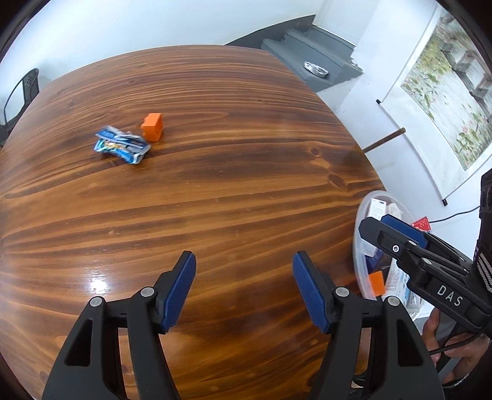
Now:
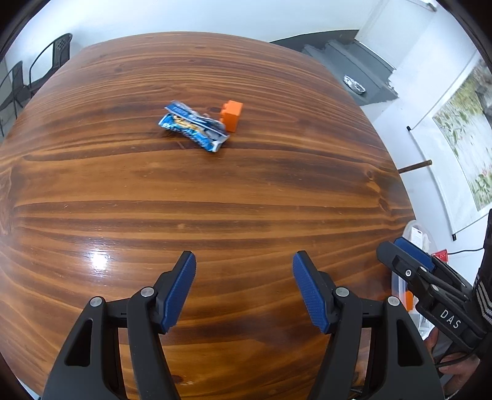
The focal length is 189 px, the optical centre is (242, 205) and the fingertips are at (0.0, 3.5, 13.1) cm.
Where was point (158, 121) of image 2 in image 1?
[94, 147]
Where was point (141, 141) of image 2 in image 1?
[84, 167]
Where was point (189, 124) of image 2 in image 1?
[114, 144]
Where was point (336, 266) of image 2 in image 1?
[267, 254]
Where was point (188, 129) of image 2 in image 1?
[114, 148]
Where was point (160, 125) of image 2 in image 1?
[95, 150]
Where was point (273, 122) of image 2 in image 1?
[200, 122]
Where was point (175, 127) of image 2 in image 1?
[105, 149]
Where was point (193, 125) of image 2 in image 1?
[117, 144]
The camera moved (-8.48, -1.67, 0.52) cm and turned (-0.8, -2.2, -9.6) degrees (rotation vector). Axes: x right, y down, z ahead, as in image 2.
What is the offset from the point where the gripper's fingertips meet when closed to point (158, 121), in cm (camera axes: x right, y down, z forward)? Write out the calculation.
Same point in image 1: (94, 147)
Lens distortion: too large to triangulate
Depth ≈ 22.2 cm
Right of the camera ≈ -11.5 cm
Down from the camera ≈ -11.6 cm
From the fingertips = (right, down, depth) − fingertips = (-11.5, -11.6, 22.2) − (0.0, 3.5, 13.1) = (-11.5, -15.1, 9.1) cm
Is that point where the fingertips would close? no
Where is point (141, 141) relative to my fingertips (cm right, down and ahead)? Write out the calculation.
Same point in image 1: (84, 167)
Lens distortion: too large to triangulate
Depth ≈ 20.3 cm
Right of the camera ≈ -12.7 cm
Down from the camera ≈ -8.1 cm
From the fingertips = (right, down, depth) − fingertips = (-12.7, -8.1, 20.3) − (0.0, 3.5, 13.1) = (-12.7, -11.6, 7.2) cm
Is that point where the fingertips would close? no
